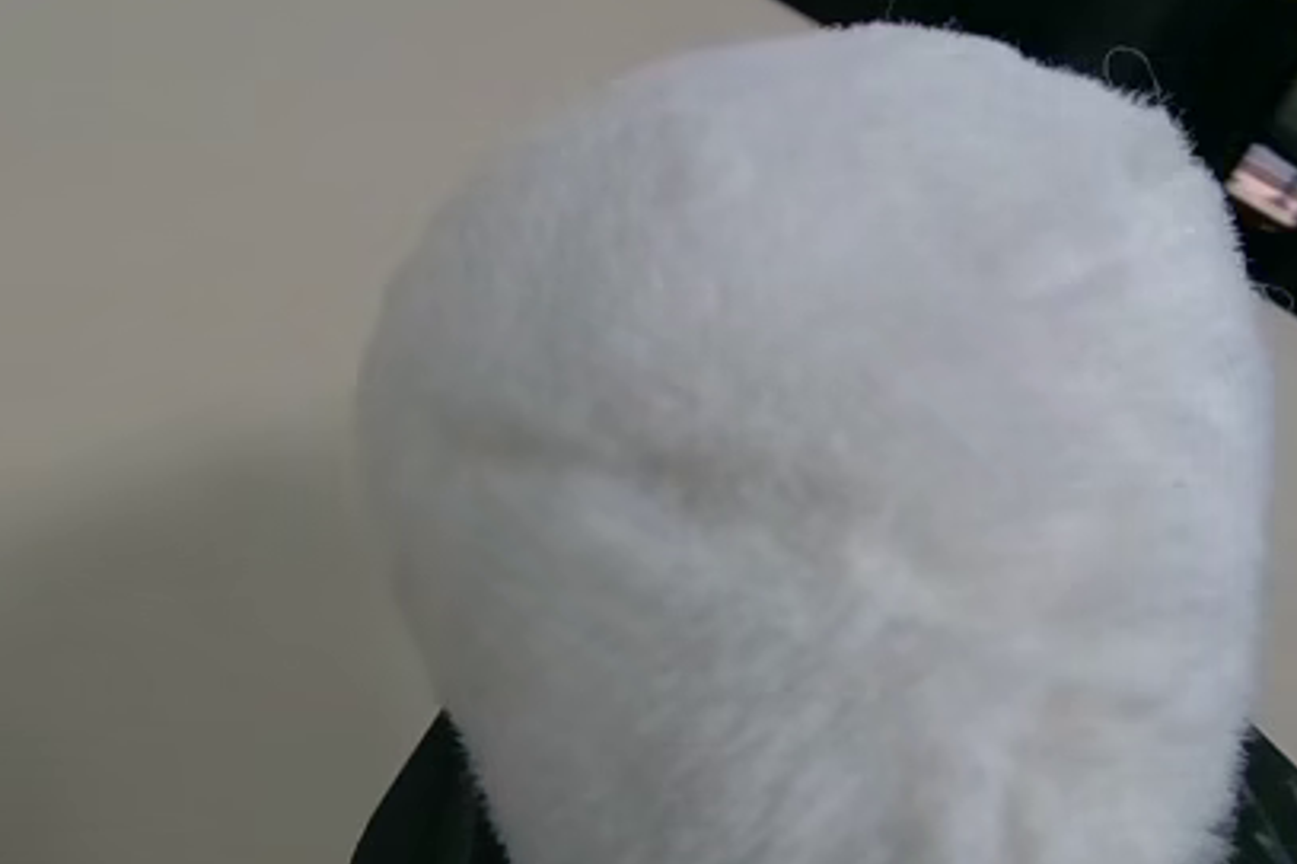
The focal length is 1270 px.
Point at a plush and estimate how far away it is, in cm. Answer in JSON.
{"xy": [839, 569], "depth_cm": 6.1}
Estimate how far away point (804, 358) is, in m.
0.06
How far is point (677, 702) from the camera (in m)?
0.06
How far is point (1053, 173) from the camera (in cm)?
7.3
